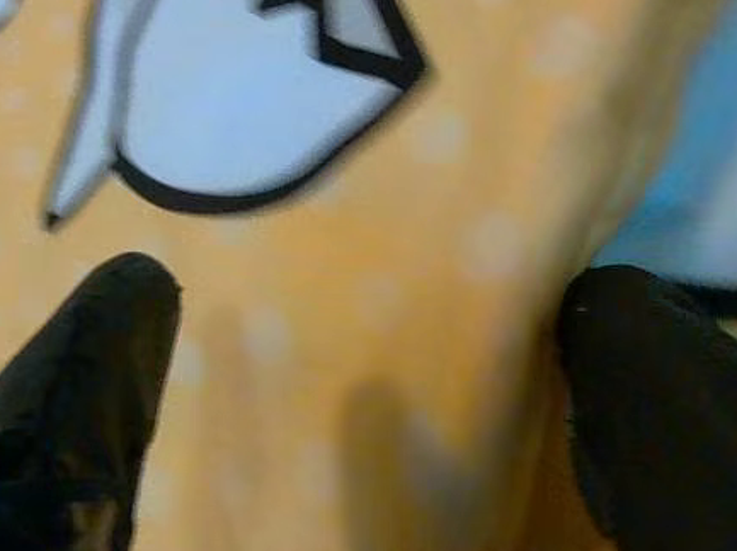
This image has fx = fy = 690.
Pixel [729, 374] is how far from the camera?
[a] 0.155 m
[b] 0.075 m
b

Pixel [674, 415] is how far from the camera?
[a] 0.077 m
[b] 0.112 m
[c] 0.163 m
a

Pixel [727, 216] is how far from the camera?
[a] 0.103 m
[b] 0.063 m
a

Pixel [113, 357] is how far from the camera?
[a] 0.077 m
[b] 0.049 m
a

